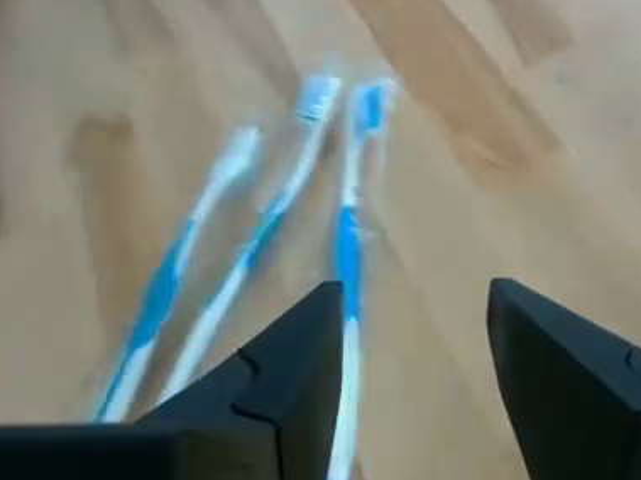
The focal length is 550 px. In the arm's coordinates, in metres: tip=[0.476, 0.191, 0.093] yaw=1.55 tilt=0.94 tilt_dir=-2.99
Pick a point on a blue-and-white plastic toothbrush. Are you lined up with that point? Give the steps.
Blue-and-white plastic toothbrush: pixel (322, 85)
Going straight down, the gripper lands at: (469, 412)
Gap right in the image ≈ -0.058 m
Gap up in the image ≈ 0.158 m
Image right, in the arm's axes = (cos(yaw), sin(yaw)) = (cos(1.55), sin(1.55)) = (0.021, 1.000)
Image up, in the arm's axes = (-sin(yaw), cos(yaw)) = (-1.000, 0.021)
Move = gap right * image right + gap up * image up = -0.058 * (0.021, 1.000) + 0.158 * (-1.000, 0.021) = (-0.159, -0.055) m
Target = tip + move = (0.476, 0.191) + (-0.159, -0.055) = (0.317, 0.136) m
Length of the move = sqrt((-0.159)^2 + (-0.055)^2) = 0.168 m
Lined up (within 0.02 m)? 0.168 >= 0.02, so no
